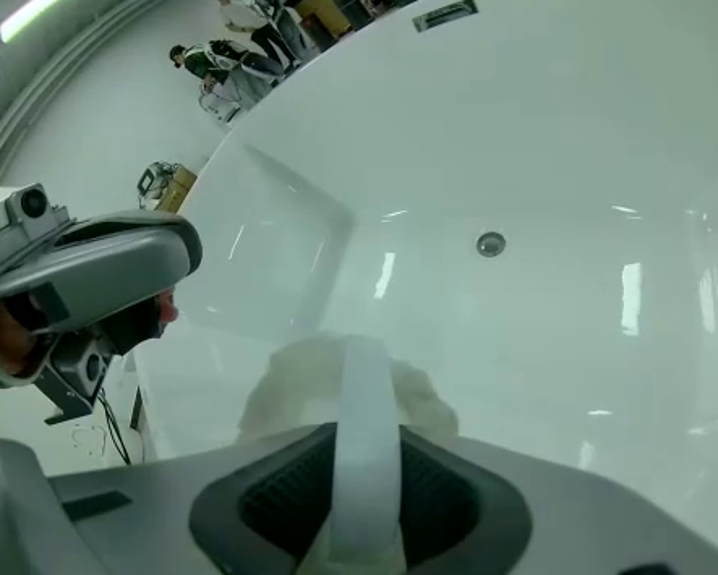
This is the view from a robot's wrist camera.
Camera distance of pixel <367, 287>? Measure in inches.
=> 26.6 in
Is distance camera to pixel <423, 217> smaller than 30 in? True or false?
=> true
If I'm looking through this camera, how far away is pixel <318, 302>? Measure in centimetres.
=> 74.9 cm
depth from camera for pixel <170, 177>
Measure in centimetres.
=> 183.6 cm
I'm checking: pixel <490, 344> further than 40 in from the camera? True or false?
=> false
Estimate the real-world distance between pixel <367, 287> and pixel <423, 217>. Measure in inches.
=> 9.9 in
